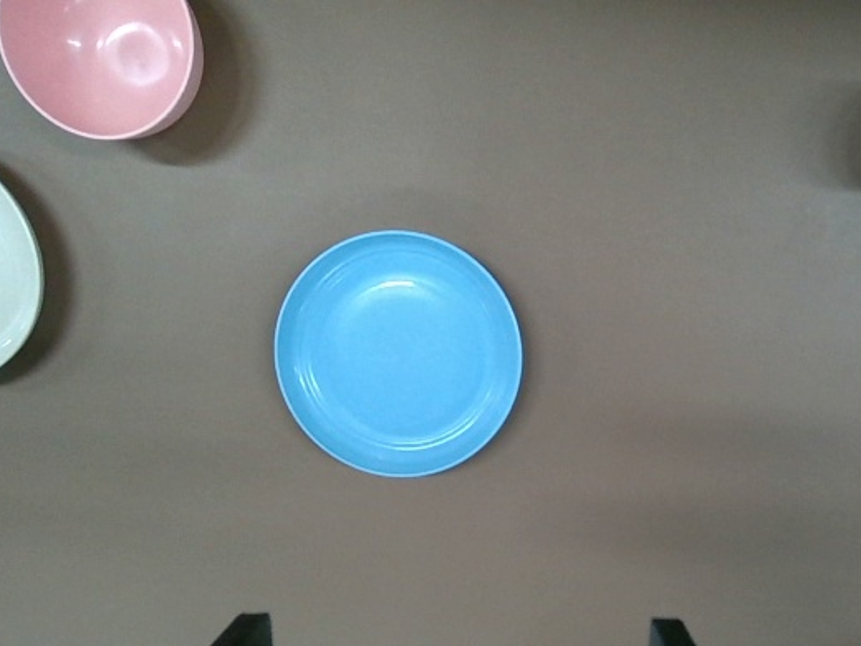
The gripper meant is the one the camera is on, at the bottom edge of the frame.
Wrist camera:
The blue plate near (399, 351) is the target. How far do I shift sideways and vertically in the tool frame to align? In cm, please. left by 8 centimetres; up by 6 centimetres
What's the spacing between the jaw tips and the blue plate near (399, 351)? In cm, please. 39 centimetres
